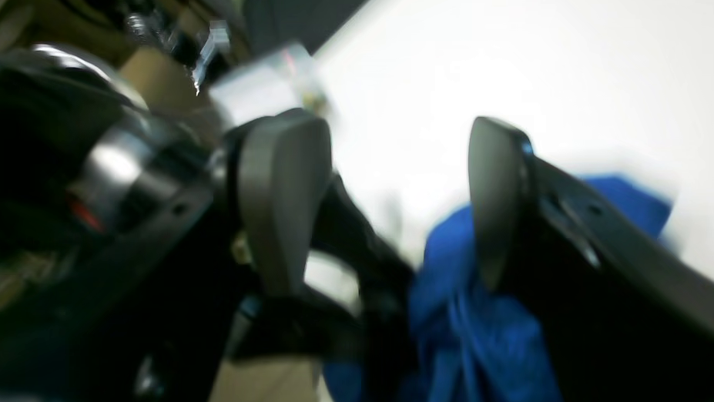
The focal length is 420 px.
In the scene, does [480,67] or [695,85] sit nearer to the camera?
[695,85]

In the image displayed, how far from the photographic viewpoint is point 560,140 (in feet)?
0.680

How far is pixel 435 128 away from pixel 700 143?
0.141 m

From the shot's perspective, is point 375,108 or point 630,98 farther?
point 375,108

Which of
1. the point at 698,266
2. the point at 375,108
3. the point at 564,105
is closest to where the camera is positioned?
the point at 698,266

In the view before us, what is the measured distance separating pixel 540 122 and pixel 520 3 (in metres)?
0.088

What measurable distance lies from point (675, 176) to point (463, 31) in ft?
0.531

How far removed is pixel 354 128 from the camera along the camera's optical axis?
0.312 m

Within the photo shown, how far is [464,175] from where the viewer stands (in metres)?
0.239

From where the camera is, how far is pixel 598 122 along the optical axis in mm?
196

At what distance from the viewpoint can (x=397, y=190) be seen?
26.8cm

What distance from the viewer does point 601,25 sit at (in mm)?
208

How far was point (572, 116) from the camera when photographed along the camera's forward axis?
0.206m

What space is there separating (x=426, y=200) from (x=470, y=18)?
130 mm

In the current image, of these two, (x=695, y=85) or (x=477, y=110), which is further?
(x=477, y=110)

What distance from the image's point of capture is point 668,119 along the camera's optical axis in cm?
17.6

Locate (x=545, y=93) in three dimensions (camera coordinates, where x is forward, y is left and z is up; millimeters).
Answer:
(220, -105, 59)

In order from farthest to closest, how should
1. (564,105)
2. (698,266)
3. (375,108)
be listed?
(375,108)
(564,105)
(698,266)

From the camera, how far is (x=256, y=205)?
0.084 meters

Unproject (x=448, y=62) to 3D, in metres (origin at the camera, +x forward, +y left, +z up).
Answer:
(0.273, -0.062, 0.093)

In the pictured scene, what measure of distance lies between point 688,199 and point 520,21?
0.143m

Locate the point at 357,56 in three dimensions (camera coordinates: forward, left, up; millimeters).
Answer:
(338, -1, 117)

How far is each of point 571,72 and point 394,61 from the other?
0.133m
